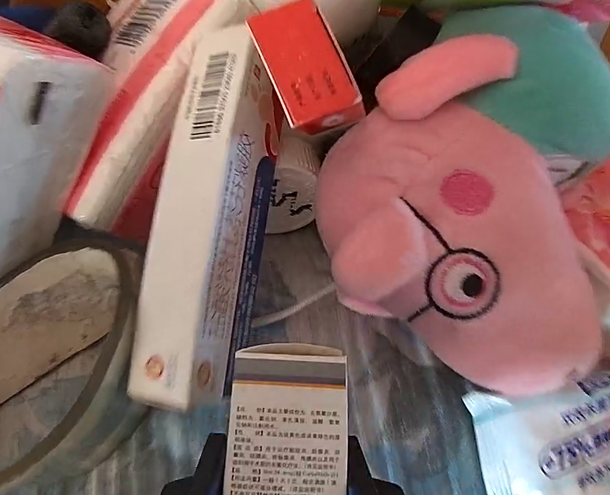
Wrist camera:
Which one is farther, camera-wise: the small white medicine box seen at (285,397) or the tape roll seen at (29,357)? the tape roll
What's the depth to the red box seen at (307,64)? 4.9 inches
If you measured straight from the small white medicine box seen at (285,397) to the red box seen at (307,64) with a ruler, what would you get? 3.9 inches
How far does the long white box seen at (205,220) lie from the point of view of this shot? 5.0 inches
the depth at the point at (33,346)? 5.4 inches
